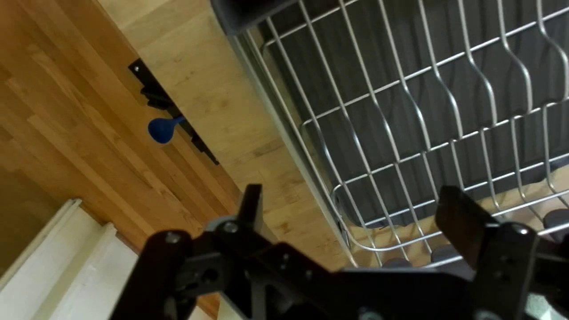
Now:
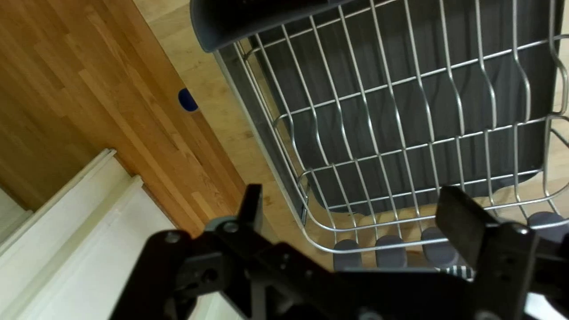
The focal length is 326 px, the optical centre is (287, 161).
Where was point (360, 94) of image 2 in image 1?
[399, 82]
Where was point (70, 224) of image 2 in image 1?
[37, 291]
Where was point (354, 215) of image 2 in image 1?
[396, 228]
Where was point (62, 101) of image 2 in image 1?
[11, 154]
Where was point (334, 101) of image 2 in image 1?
[368, 95]
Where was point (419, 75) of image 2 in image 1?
[469, 49]
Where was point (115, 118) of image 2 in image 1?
[76, 164]
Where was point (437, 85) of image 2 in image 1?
[490, 59]
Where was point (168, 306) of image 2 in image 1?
on the gripper
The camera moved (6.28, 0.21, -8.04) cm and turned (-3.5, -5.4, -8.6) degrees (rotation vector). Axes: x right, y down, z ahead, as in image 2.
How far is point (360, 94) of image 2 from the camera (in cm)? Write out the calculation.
In image 1: (399, 82)
Lens distortion: small
Corrected for the turn = (399, 82) rotated by (3.5, 5.4, 8.6) degrees = (450, 78)
Disparity in x = 450 − 360 = 90 px
Pixels from centre = 450 − 287 = 163 px
Depth = (focal length × move right − pixels from centre × move ahead) / disparity = (326 × 6.28 − 163 × (-8.04)) / 90 = (2047.28 − (-1310.52)) / 90 = 3357.8 / 90 = 37.3 cm
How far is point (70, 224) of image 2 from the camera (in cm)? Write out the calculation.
In image 1: (37, 291)
Lens distortion: small
Corrected for the turn = (37, 291) rotated by (3.5, 5.4, 8.6) degrees = (73, 228)
Disparity in y = 228 − 224 = 4 px, too small to triangulate
Depth by eye ≈ 145.3 cm
